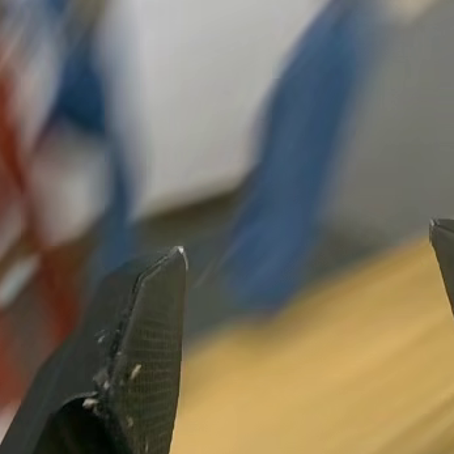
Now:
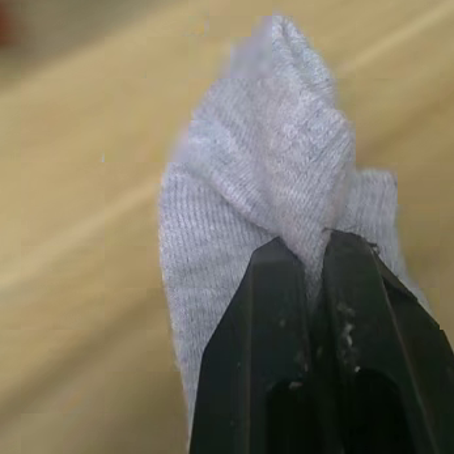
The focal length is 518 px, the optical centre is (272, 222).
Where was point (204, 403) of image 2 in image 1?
on the gripper
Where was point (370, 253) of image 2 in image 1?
on the gripper
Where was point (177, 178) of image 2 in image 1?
out of view
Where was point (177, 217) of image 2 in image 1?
out of view
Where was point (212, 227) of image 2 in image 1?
out of view
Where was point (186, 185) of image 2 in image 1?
out of view
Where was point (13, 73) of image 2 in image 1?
hidden
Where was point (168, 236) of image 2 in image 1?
out of view
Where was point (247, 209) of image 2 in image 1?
out of view
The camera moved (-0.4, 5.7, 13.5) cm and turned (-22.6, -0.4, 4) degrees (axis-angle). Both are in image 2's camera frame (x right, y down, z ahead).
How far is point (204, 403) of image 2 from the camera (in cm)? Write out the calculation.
In image 1: it moves with the camera, so can't triangulate
Depth by eye ~ 6.4 cm
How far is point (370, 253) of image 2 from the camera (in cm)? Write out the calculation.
In image 1: it moves with the camera, so can't triangulate
Depth by eye ~ 8.3 cm
